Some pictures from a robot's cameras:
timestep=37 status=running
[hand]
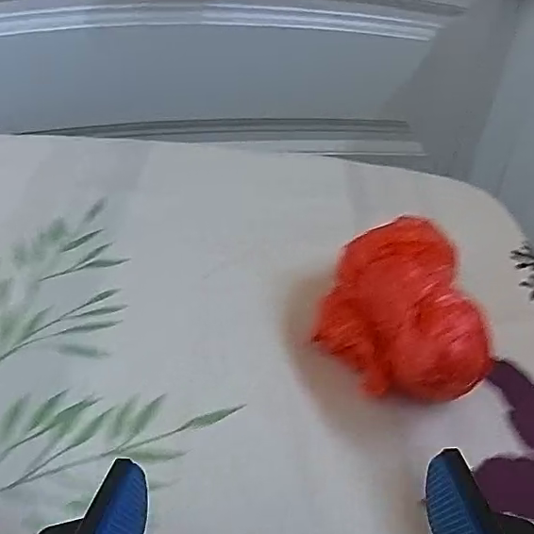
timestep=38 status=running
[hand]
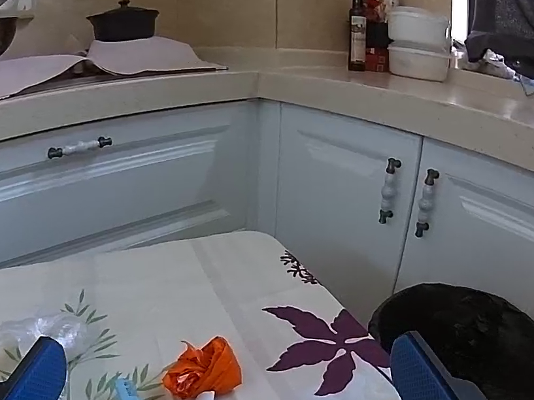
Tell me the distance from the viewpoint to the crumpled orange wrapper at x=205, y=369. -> 278mm
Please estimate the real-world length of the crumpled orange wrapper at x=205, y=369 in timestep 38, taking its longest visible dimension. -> 58mm
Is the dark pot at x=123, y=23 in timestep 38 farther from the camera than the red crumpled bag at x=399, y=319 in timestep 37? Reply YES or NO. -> YES
